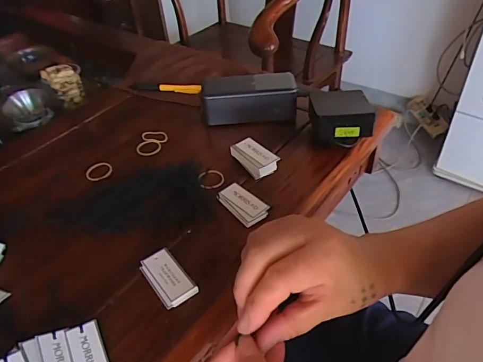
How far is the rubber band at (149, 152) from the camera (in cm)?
53.0
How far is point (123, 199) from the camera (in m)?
0.444
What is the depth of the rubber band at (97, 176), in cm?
49.8
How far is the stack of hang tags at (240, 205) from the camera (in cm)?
43.6
